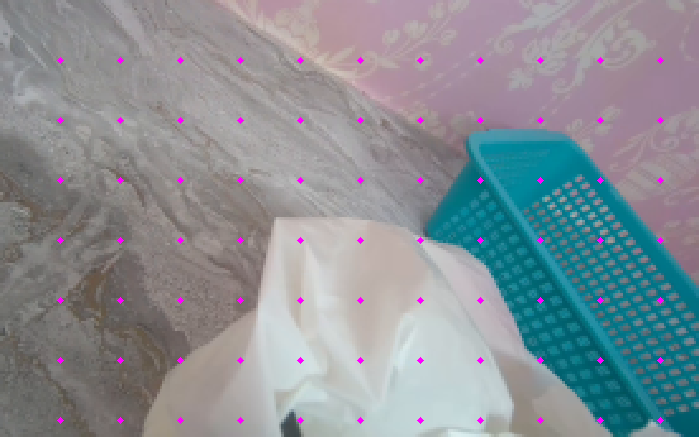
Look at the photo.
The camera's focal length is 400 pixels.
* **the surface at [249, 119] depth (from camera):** 15.5in.
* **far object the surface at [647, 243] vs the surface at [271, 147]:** The surface at [647, 243].
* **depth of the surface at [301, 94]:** 18.6in.
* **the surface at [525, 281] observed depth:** 15.1in.
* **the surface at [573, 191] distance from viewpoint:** 22.6in.
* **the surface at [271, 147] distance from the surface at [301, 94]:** 4.3in.
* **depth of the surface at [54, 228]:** 8.9in.
